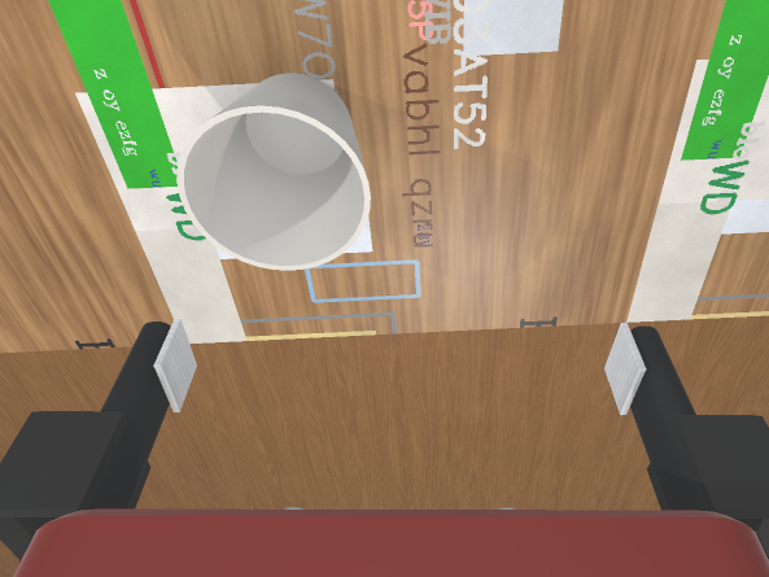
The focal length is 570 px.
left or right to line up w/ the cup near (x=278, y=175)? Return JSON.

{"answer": "left"}

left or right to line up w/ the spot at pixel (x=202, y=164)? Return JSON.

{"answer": "left"}

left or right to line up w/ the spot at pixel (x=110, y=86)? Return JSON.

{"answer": "left"}

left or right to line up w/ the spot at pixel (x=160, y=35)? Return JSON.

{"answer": "left"}

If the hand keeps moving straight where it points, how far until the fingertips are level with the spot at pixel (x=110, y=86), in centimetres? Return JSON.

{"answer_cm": 20.4}

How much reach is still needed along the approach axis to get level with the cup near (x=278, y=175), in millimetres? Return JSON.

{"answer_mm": 195}

